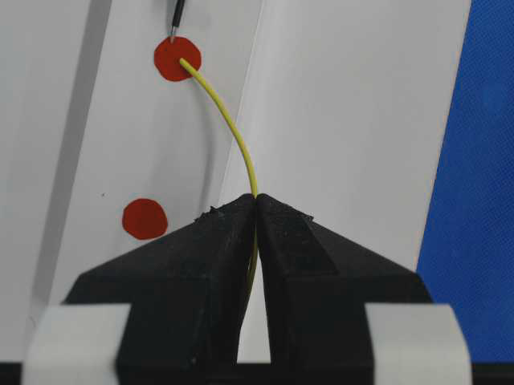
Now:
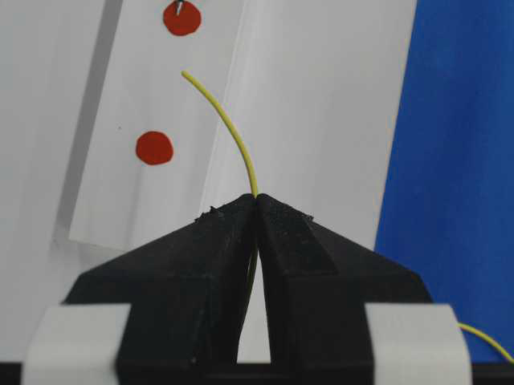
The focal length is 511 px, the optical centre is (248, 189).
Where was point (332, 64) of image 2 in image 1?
[362, 103]
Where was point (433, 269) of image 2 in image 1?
[472, 343]
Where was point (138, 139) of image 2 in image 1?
[125, 209]
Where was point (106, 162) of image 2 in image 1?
[87, 235]
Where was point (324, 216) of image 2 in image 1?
hidden
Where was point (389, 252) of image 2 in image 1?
hidden
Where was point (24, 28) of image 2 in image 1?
out of view
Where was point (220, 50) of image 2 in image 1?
[225, 99]
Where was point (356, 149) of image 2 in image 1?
[387, 205]
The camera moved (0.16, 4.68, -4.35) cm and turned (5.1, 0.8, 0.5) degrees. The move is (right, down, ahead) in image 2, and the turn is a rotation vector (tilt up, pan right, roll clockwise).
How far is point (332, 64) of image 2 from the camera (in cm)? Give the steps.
Match in image 1: (362, 103)
Lens distortion: small
With the camera's turn undone = (362, 103) rotated by (-5.1, -0.8, -0.5) degrees = (353, 148)
Shift in y = 148 - 64 = 84 px
Pixels from centre = 148 - 189 = -41 px
Depth = (focal length * move down - pixels from centre * move ahead) / shift = (511 * 4.68 - (-41) * (-4.35)) / 84 = (2391.48 - 178.35) / 84 = 2213.13 / 84 = 26.3 cm
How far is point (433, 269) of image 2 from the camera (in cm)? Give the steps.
Match in image 1: (472, 343)
Lens distortion: small
With the camera's turn undone = (472, 343) rotated by (-5.1, -0.8, -0.5) degrees = (472, 391)
Shift in y = 391 - 269 = 122 px
Pixels from centre = 391 - 189 = 202 px
Depth = (focal length * move down - pixels from centre * move ahead) / shift = (511 * 4.68 - 202 * (-4.35)) / 122 = (2391.48 - (-878.7)) / 122 = 3270.18 / 122 = 26.8 cm
